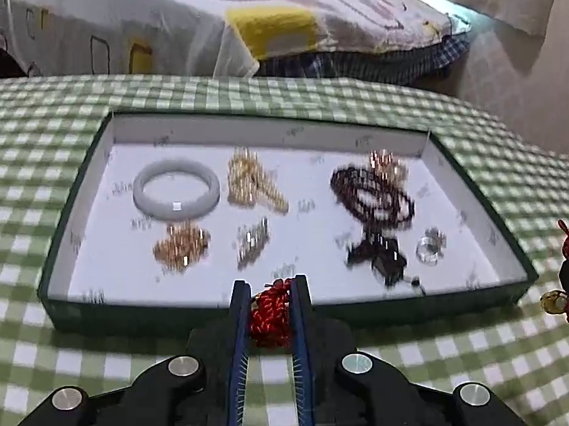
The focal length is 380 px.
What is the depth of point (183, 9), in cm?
59.1
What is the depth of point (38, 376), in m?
0.165
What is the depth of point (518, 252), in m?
0.257
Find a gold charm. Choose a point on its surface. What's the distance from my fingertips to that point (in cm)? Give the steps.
Where the fingertips would meet: at (270, 296), depth ~ 13.1 cm
Gold charm: at (250, 183), depth ~ 30.9 cm
Forward = object depth - fingertip depth = 30.9 - 13.1 = 17.8 cm
Right of the fingertips ~ -1.6 cm
Down from the fingertips ~ -4.6 cm
Straight-line distance = sqrt(forward**2 + right**2 + down**2) = sqrt(17.8**2 + (-1.6)**2 + (-4.6)**2) = 18.5 cm
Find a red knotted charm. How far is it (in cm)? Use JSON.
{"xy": [271, 306], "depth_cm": 12.3}
